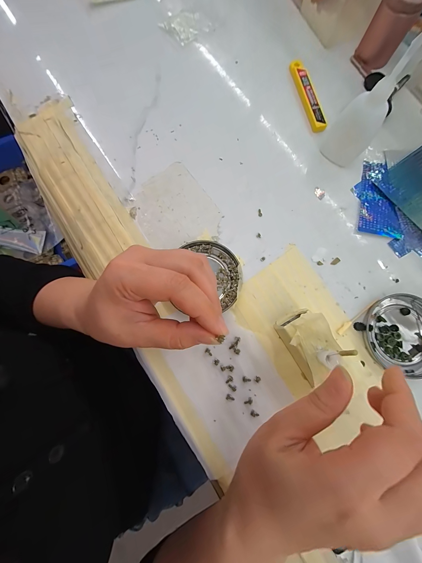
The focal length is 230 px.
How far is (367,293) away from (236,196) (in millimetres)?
177

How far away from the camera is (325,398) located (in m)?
0.142

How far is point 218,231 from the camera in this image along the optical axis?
25.7 centimetres

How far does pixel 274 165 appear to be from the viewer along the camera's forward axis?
0.271m

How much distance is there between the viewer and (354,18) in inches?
11.04

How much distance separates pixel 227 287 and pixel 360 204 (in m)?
0.181

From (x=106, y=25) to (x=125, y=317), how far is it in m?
0.458

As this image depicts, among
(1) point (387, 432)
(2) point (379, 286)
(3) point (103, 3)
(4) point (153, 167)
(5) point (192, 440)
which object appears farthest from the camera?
(3) point (103, 3)

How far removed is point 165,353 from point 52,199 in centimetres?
21.9

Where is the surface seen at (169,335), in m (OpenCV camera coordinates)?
(-0.028, 0.036, 0.152)

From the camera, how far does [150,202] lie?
0.265 metres

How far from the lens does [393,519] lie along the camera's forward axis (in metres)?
0.109

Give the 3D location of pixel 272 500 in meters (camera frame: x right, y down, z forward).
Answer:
(0.035, 0.124, 0.130)

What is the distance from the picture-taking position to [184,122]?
0.285 meters

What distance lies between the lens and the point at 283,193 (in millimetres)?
267

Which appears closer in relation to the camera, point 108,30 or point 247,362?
point 247,362

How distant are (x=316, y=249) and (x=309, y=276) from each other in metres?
0.031

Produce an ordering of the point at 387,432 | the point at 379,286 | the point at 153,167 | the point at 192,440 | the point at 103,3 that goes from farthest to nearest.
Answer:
the point at 103,3, the point at 153,167, the point at 379,286, the point at 192,440, the point at 387,432

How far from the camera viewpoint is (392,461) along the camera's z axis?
0.366ft

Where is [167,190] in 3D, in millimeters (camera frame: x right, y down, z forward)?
(-51, -106, 268)

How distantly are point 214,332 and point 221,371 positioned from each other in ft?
0.327

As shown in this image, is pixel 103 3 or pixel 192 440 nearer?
pixel 192 440

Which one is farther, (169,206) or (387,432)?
(169,206)
